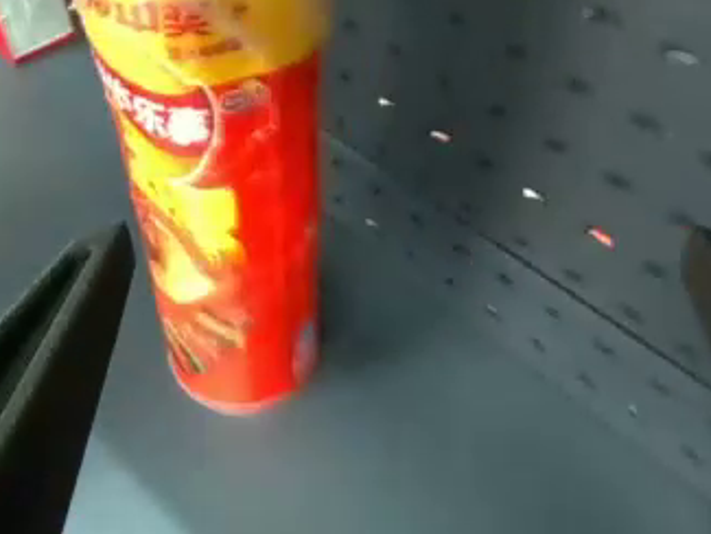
How far away does the can at pixel (213, 160) sit from the point where this was shot?
A) 354 mm
B) 193 mm
B
checking depth order, pixel (593, 97) or pixel (274, 101) nearer the camera?
A) pixel (593, 97)
B) pixel (274, 101)
B
From where the camera stands, is pixel (335, 195) or pixel (117, 465) closer?
A) pixel (117, 465)
B) pixel (335, 195)
A
What depth would a depth sensor at the camera report for pixel (274, 504)?
A) 295 mm
B) 144 mm
A
How far does the can at pixel (213, 160) sit from pixel (335, 195)?
A) 171 mm
B) 258 mm
A
Please tell me the depth of pixel (359, 462) as seen from the camera.
A) 304 mm
B) 645 mm
A
I'm wondering how far pixel (274, 101) is from pixel (604, 219).
A) 128 mm
B) 245 mm
C) 67 mm
A
Does the gap between the lens and pixel (604, 219) exceed 400 mm?
A) Yes
B) No
B
